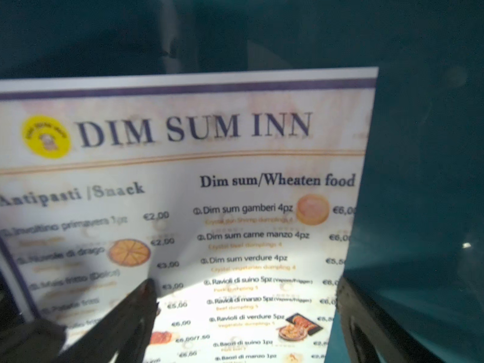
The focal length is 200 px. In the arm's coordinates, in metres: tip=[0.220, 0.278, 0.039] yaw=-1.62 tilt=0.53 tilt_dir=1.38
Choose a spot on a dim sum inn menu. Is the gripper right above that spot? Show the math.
Dim sum inn menu: pixel (188, 180)
Going straight down, the gripper lands at: (255, 278)
Offset right in the image ≈ -0.025 m
Offset up in the image ≈ 0.050 m
Image right, in the arm's axes = (cos(yaw), sin(yaw)) = (cos(-1.62), sin(-1.62)) = (-0.049, -0.999)
Image up, in the arm's axes = (-sin(yaw), cos(yaw)) = (0.999, -0.049)
Move = offset right * image right + offset up * image up = -0.025 * (-0.049, -0.999) + 0.050 * (0.999, -0.049) = (0.051, 0.023) m
Target = tip + move = (0.220, 0.278) + (0.051, 0.023) = (0.271, 0.301) m
Distance to move = sqrt(0.051^2 + 0.023^2) = 0.056 m
Lined up (within 0.02 m)? 0.056 >= 0.02, so no
